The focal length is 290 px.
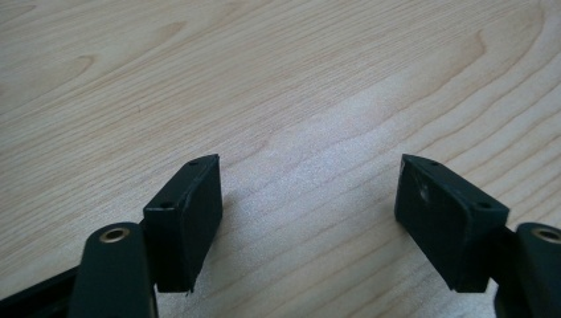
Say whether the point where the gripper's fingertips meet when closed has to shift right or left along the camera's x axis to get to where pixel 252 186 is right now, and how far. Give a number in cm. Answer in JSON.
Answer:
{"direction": "left", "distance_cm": 2.1}

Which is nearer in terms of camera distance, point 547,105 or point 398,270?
point 398,270

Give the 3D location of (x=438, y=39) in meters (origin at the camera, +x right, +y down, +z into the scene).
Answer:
(0.085, -0.064, 0.152)

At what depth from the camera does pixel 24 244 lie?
9.9cm

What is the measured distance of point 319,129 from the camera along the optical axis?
12.3 centimetres

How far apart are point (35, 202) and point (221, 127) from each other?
0.075m

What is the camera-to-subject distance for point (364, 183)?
0.110m

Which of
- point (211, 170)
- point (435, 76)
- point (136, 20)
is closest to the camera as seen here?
point (211, 170)

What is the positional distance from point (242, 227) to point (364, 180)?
1.94 inches

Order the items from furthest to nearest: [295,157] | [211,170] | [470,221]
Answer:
[295,157] → [211,170] → [470,221]

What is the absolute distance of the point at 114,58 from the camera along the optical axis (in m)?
0.145

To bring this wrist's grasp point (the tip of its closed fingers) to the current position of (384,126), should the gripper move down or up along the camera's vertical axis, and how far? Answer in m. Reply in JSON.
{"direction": "up", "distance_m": 0.021}

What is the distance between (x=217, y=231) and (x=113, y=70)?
100mm

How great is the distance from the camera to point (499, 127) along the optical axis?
0.123m

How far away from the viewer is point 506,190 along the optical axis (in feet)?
0.355

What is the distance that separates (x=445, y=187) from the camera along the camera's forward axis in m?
0.069

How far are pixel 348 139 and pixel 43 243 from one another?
11.9 centimetres

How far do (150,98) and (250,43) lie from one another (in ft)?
0.193

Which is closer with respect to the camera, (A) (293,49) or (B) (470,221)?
(B) (470,221)

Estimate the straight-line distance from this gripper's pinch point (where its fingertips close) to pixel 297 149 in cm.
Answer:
1.3

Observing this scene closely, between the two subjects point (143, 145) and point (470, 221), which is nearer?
point (470, 221)

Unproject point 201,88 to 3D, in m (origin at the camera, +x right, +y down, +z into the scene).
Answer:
(-0.037, -0.033, 0.135)

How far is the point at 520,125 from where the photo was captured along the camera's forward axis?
0.124m

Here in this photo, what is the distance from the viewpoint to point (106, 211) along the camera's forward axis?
4.13 inches

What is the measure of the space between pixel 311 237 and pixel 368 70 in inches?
3.44

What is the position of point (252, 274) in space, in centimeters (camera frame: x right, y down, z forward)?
(-0.9, 3.8, 9.4)

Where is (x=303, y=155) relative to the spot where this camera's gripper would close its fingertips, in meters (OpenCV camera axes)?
(-0.001, -0.008, 0.004)
